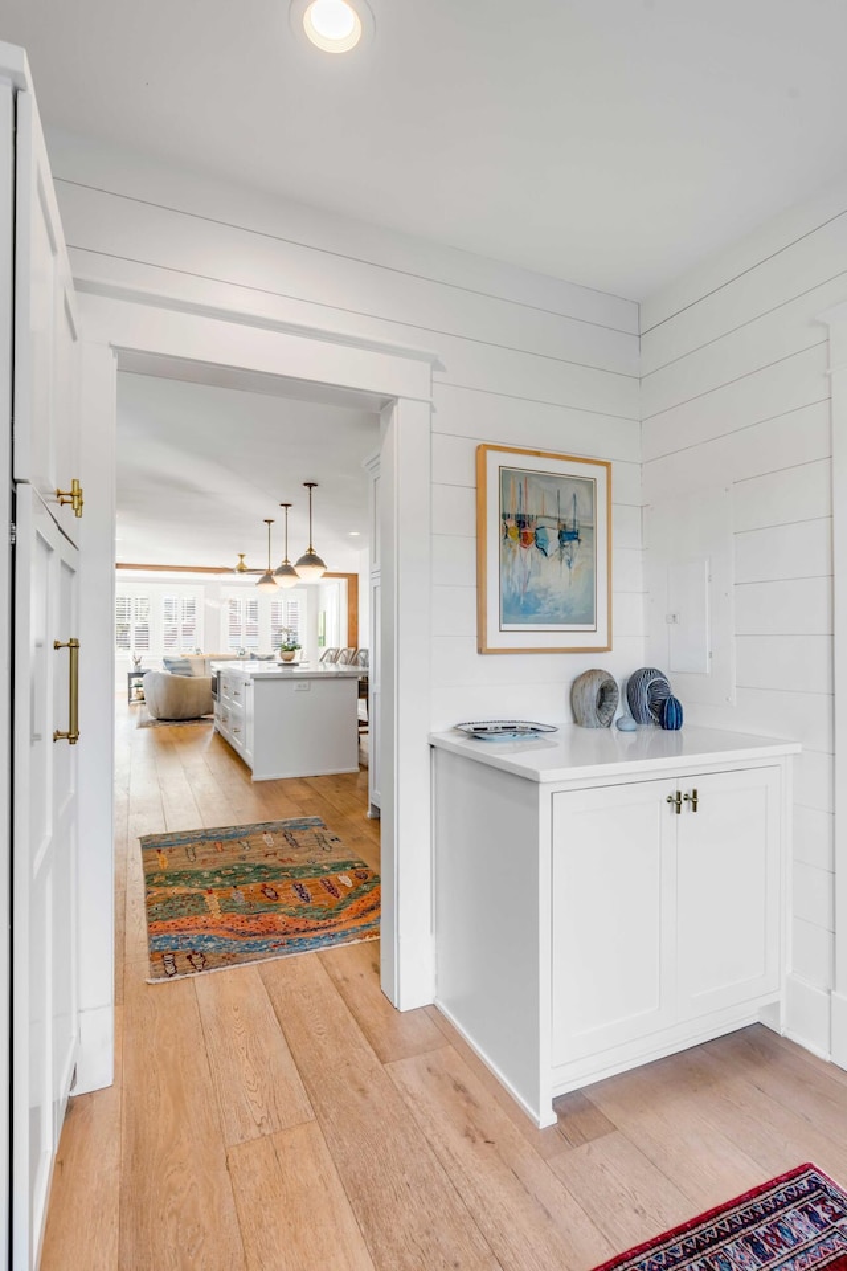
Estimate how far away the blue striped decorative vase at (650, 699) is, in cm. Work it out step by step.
Edges: (648, 667), (648, 725)
Physical size ≈ 21.1 cm
Apparent size = 725 - 667 = 58 px
Focal length ≈ 670 px
Distance = focal length × physical size / apparent size = 670 × 21.1 / 58 = 243.7 cm
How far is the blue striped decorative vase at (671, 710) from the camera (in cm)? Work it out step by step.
Edges: (671, 694), (671, 731)
Physical size ≈ 12.7 cm
Apparent size = 731 - 694 = 37 px
Distance = focal length × physical size / apparent size = 670 × 12.7 / 37 = 230.0 cm
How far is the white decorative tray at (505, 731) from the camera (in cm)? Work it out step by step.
Edges: (455, 731), (557, 731)
Physical size ≈ 32.8 cm
Apparent size = 557 - 455 = 102 px
Distance = focal length × physical size / apparent size = 670 × 32.8 / 102 = 215.5 cm
